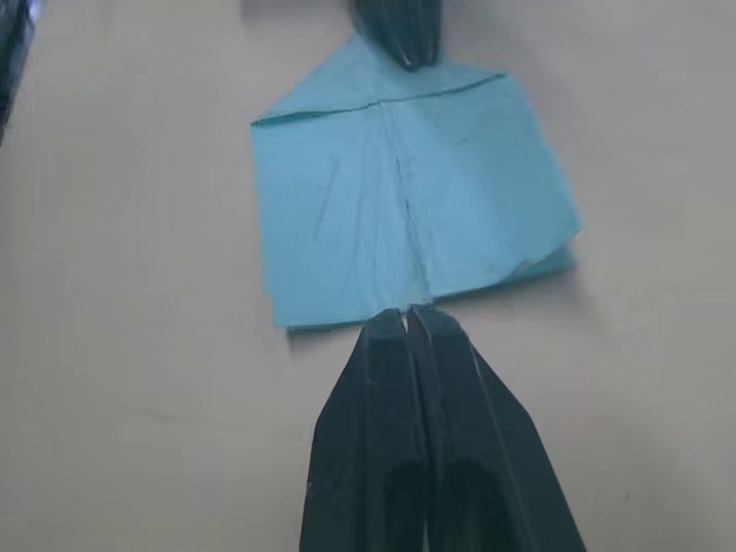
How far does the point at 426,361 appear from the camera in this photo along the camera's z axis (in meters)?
0.07

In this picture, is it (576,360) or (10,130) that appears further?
(10,130)

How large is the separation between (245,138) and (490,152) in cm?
8.0

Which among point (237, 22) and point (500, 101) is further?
point (237, 22)

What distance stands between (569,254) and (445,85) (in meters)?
0.07

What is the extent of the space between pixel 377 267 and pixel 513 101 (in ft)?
0.23

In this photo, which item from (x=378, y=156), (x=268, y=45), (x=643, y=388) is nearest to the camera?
(x=643, y=388)

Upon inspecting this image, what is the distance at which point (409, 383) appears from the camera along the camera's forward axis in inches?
2.65

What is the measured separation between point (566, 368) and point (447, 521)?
57 mm

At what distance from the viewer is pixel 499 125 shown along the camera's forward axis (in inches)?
5.28

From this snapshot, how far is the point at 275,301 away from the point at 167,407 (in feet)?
0.12

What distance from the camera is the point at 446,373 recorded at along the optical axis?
0.07m

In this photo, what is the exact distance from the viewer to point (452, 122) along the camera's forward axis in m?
0.14

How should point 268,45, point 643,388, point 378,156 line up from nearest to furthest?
point 643,388, point 378,156, point 268,45

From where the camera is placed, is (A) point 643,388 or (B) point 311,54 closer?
(A) point 643,388

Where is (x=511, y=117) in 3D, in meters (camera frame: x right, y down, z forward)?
(0.043, -0.047, 0.135)

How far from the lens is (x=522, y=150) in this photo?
0.419ft

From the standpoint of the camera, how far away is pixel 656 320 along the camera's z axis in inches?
4.23

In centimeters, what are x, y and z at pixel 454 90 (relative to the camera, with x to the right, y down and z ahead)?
(2.8, -5.9, 14.5)

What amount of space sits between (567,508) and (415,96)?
125mm

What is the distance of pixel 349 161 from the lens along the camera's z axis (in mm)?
133

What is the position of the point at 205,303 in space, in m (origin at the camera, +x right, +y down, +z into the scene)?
(-0.044, 0.008, 0.122)

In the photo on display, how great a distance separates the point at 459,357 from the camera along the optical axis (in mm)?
72
